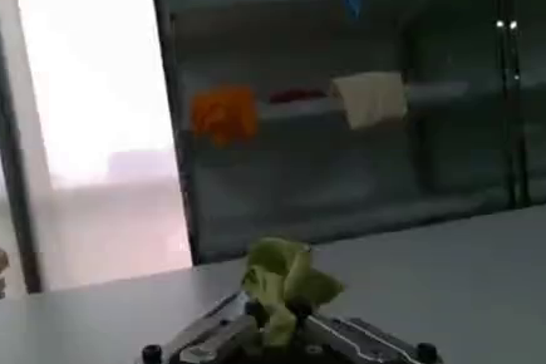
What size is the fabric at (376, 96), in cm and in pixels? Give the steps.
Physical size ~ 19.7 cm
Edge pixels: (343, 104), (405, 91)
Apparent size = sqrt((405 - 343)**2 + (104 - 91)**2) = 63 px
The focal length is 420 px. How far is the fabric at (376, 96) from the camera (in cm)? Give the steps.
Depth = focal length * physical size / apparent size = 420 * 19.7 / 63 = 131.3 cm
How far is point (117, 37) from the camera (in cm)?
165.8
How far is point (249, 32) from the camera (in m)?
1.443
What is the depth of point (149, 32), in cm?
166.3
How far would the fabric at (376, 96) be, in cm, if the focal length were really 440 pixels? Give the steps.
Depth = focal length * physical size / apparent size = 440 * 19.7 / 63 = 137.6 cm
